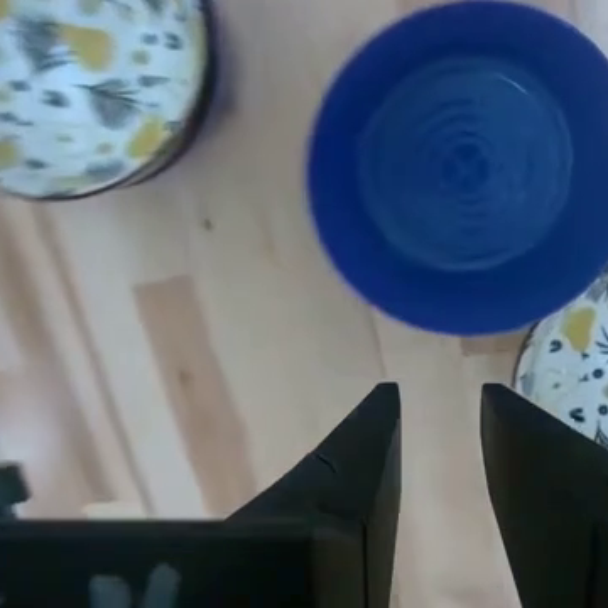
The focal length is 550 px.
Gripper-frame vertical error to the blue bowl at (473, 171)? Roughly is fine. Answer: 3 centimeters up
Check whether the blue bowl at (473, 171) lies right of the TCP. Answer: Yep
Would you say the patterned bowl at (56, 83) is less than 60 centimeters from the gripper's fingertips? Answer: Yep
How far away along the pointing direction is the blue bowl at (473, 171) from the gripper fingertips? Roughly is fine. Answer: 15 centimeters
